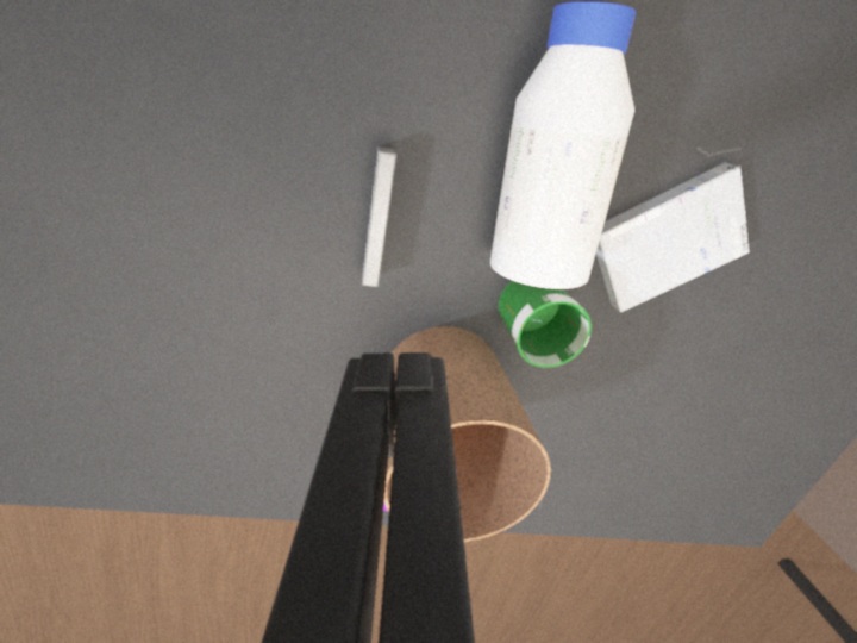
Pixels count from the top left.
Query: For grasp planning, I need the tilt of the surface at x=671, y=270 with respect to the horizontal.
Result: 0 deg.
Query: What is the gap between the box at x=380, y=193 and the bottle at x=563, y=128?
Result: 5 centimeters.
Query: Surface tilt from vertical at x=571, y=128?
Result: 69 deg.
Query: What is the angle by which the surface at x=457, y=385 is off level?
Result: 89 deg.
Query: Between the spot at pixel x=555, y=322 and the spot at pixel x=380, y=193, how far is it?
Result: 12 centimeters.
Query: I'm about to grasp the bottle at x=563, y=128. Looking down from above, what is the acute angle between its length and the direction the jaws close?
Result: 85 deg.
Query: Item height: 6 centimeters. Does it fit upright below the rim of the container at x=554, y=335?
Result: No.
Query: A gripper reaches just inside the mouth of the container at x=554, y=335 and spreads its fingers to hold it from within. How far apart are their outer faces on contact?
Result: 4 centimeters.
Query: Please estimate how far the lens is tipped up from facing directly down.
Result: 29 deg.
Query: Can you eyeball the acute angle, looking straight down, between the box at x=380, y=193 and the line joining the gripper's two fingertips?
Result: 80 deg.
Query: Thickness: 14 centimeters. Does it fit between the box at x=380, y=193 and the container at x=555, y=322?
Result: No.
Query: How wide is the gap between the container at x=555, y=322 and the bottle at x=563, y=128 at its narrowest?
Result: 1 centimeter.
